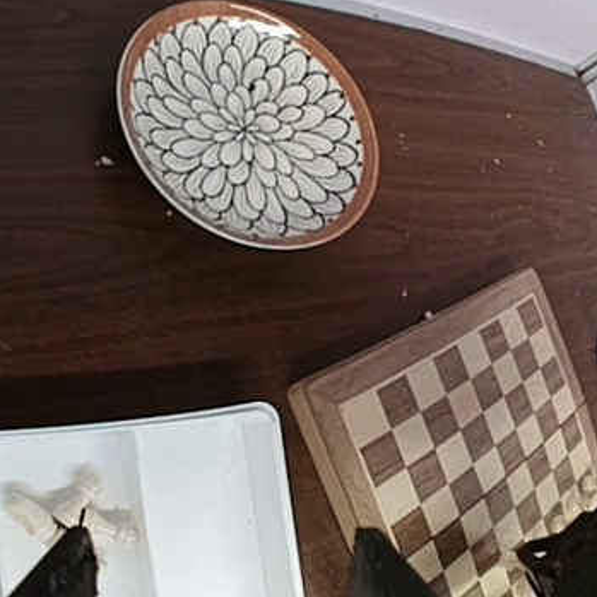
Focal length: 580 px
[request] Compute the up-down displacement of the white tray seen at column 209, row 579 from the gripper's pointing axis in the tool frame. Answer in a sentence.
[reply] I'd say 21.9 centimeters down.
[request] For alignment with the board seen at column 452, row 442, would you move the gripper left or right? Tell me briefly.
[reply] Should be right.
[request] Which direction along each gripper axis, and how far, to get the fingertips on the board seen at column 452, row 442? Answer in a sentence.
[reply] Move 16.8 centimeters right, 19.7 centimeters down and 23.6 centimeters forward.
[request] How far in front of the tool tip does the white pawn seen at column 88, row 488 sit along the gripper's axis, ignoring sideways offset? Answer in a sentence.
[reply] The white pawn seen at column 88, row 488 is 15.5 centimeters ahead.
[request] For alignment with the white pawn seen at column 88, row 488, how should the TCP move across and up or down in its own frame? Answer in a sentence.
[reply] You'd move 7.6 centimeters left and 15.3 centimeters down.
